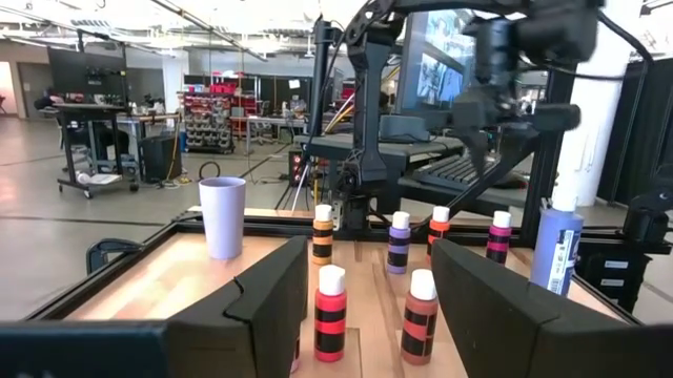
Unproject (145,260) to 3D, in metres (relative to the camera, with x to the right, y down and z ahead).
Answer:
(-0.322, 0.114, 0.561)

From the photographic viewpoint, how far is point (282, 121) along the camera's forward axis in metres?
5.392

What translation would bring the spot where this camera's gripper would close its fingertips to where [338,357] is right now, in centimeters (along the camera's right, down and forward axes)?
(-1.2, 15.7, 25.2)

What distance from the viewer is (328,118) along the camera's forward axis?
4.111 feet

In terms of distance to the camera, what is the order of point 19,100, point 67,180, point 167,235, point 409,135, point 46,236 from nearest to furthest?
point 167,235, point 409,135, point 46,236, point 67,180, point 19,100

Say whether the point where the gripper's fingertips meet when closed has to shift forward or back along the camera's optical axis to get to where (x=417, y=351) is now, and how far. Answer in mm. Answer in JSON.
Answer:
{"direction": "forward", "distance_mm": 247}

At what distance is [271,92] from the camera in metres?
5.421

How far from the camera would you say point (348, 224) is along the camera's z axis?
0.692 metres

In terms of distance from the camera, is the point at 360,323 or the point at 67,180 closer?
the point at 360,323

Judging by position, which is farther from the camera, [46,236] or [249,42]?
[249,42]

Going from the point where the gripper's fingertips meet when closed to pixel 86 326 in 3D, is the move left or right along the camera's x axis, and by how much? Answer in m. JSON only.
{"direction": "left", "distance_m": 0.037}

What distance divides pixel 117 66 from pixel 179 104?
56.96 inches

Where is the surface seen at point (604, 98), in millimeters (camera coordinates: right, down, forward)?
(2741, -975, 3490)

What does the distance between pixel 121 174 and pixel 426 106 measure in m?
3.904

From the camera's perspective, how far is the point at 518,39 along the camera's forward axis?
402 millimetres

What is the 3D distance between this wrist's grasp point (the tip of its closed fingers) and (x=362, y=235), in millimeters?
585

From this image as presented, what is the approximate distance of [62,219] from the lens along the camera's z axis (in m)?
2.927

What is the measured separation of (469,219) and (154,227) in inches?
112.60

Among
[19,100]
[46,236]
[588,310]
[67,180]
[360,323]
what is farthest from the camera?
[19,100]

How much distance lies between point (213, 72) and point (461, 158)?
4.947 metres

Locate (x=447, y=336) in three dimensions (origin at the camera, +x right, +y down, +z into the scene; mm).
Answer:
(131, 175, 411)

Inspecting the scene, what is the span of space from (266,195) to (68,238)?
1772 mm

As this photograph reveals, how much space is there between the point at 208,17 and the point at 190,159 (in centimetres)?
210.2

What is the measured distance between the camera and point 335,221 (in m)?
0.705

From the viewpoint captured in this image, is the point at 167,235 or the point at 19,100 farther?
the point at 19,100

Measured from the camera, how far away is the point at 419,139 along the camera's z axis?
1.168 meters

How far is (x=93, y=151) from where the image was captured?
12.565ft
